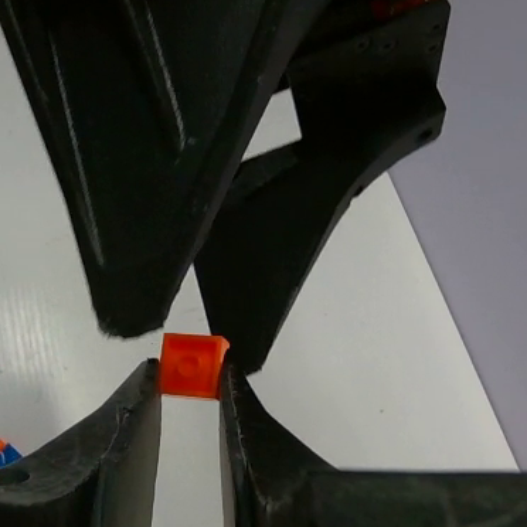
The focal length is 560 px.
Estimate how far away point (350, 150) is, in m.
0.20
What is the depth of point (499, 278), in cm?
57.2
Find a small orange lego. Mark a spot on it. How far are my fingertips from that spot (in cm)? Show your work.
Where the fingertips would meet: pixel (189, 376), depth ≈ 14.9 cm
Small orange lego: pixel (193, 366), depth ≈ 13.8 cm
Forward = object depth - fingertip depth = 13.8 - 14.9 = -1.1 cm
Right of the fingertips ≈ 0.1 cm
Down from the fingertips ≈ -0.4 cm
Straight-line distance = √(forward² + right² + down²) = √((-1.1)² + 0.1² + (-0.4)²) = 1.2 cm
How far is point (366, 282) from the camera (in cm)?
59.9
